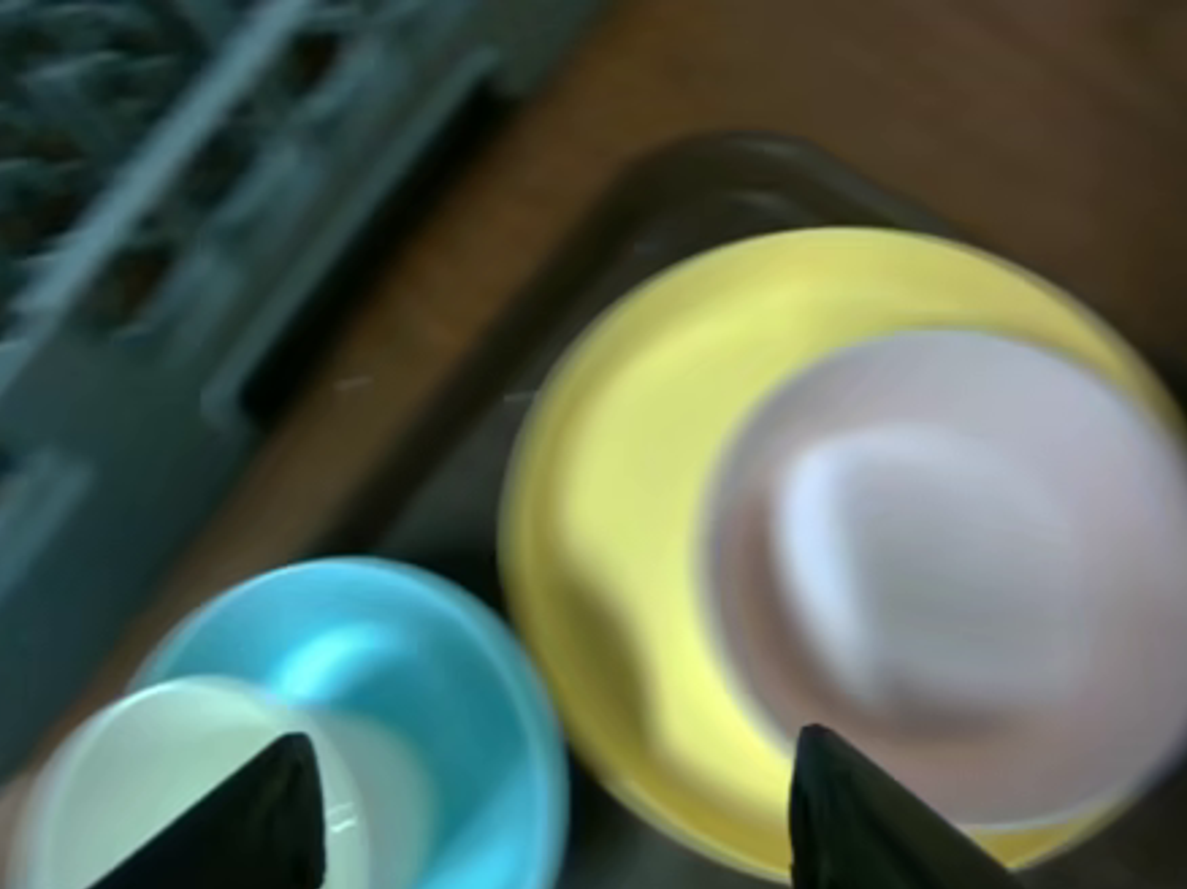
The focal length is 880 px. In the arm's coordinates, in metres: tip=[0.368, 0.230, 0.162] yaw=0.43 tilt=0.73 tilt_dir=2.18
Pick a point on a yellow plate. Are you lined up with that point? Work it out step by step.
Yellow plate: at (659, 383)
Where the gripper would land if it went straight down: (630, 771)
Error right in the image ≈ 0.012 m
Error up in the image ≈ 0.115 m
Image right, in the arm's axes = (cos(yaw), sin(yaw)) = (cos(0.43), sin(0.43)) = (0.909, 0.417)
Image up, in the arm's axes = (-sin(yaw), cos(yaw)) = (-0.417, 0.909)
Move = error right × image right + error up × image up = 0.012 × (0.909, 0.417) + 0.115 × (-0.417, 0.909) = (-0.037, 0.110) m
Target = tip + move = (0.368, 0.230) + (-0.037, 0.110) = (0.331, 0.340) m
Length of the move = √((-0.037)² + 0.110²) = 0.116 m
Lined up (within 0.02 m)? 0.116 ≥ 0.02, so no
